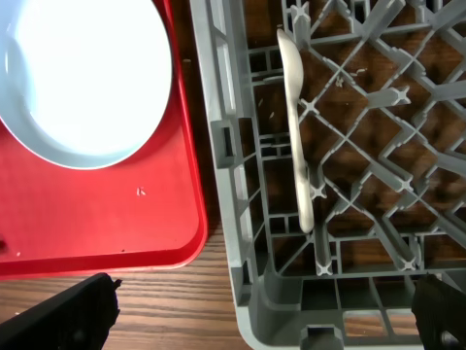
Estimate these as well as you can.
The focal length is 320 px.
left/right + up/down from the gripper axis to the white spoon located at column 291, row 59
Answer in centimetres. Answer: The sideways and vertical offset from the gripper's axis to the white spoon located at column 291, row 59 is 2 centimetres right and 5 centimetres up.
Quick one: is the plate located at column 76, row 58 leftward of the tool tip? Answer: Yes.
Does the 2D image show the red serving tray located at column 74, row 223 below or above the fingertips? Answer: In the 2D image, the red serving tray located at column 74, row 223 is above the fingertips.
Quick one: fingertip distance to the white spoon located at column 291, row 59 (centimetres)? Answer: 16 centimetres in a straight line.
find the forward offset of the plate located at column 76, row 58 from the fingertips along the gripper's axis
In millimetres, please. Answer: The plate located at column 76, row 58: 239 millimetres.
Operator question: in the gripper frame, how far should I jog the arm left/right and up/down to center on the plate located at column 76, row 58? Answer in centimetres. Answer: The alignment correction needed for the plate located at column 76, row 58 in the gripper's own frame is 18 centimetres left and 5 centimetres up.
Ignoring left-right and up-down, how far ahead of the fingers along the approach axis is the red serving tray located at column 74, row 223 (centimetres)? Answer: Something like 20 centimetres.
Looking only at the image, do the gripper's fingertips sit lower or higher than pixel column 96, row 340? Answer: In the image, the gripper's fingertips appear higher than pixel column 96, row 340.
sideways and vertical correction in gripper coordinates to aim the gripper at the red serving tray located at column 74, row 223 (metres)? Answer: To center the red serving tray located at column 74, row 223 on the tool axis, the gripper moves 0.20 metres left and 0.11 metres down.
